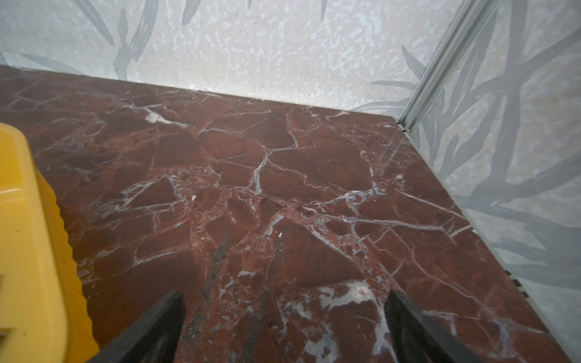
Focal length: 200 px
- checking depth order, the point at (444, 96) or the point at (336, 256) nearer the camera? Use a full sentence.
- In this photo, of the point at (444, 96) and the point at (336, 256), the one closer to the camera is the point at (336, 256).
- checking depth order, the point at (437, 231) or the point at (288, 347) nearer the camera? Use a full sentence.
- In this photo, of the point at (437, 231) and the point at (288, 347), the one closer to the camera is the point at (288, 347).
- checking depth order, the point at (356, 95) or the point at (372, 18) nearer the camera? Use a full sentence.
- In this photo, of the point at (356, 95) and the point at (372, 18), the one closer to the camera is the point at (372, 18).
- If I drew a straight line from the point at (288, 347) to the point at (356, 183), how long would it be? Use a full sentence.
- Between the point at (288, 347) and the point at (356, 183), the distance is 0.20 m.
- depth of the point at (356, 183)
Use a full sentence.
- Relative to the camera, the point at (356, 183) sits at a depth of 0.28 m.
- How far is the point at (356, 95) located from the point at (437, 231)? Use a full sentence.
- The distance of the point at (356, 95) from the point at (437, 231) is about 0.31 m.
